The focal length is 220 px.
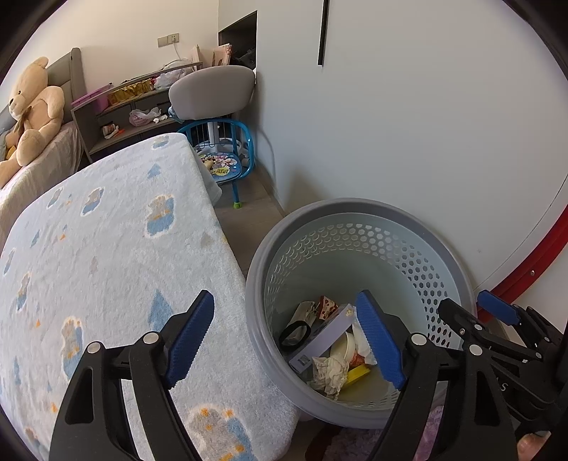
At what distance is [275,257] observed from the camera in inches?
9.13

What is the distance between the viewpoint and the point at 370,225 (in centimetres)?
29.2

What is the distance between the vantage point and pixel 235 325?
190 millimetres

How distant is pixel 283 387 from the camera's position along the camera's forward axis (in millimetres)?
137

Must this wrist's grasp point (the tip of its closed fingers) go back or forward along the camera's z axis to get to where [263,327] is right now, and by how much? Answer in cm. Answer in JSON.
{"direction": "forward", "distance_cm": 3.1}

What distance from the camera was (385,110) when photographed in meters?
0.29

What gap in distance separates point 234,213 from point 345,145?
0.62 meters

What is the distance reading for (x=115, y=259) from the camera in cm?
22.5

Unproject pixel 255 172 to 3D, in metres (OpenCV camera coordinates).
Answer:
(-0.160, -0.371, 1.120)

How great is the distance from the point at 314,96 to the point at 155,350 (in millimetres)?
577

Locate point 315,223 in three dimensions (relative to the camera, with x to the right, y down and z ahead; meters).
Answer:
(0.037, -0.023, 0.270)

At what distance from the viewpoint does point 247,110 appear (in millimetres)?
958

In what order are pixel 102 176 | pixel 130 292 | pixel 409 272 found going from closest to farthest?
pixel 130 292, pixel 409 272, pixel 102 176

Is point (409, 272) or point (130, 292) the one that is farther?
point (409, 272)

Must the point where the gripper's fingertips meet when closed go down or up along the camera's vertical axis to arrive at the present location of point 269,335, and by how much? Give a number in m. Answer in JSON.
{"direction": "down", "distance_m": 0.038}

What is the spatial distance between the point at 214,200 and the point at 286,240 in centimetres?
40.1

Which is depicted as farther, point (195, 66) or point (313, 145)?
point (195, 66)

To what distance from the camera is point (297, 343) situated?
0.36 m

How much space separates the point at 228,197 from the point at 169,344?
0.99 meters

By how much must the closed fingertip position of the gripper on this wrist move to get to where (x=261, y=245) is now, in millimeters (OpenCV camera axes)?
(-23, -32, 86)

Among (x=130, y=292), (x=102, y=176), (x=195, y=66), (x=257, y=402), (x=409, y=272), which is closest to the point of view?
(x=257, y=402)

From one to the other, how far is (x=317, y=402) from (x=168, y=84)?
1713mm

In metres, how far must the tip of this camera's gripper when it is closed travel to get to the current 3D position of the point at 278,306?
0.19

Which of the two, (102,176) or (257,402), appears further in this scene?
(102,176)

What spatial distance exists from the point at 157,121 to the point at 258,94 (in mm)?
636

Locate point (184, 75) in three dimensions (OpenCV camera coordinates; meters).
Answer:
(-0.676, -1.126, 1.028)

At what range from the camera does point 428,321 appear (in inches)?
9.81
